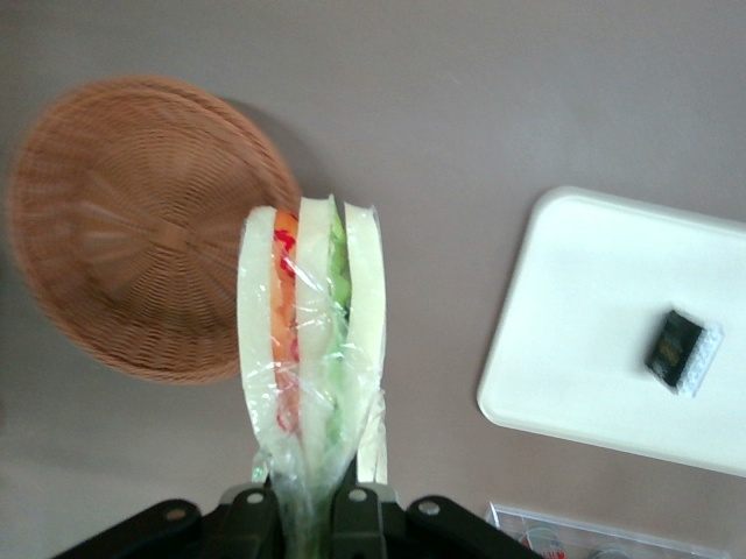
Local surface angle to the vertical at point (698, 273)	90 deg
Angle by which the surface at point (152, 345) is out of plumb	36 deg
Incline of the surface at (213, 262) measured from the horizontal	3 deg
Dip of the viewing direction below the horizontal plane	74 deg
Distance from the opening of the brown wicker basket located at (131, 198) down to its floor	1.8 inches
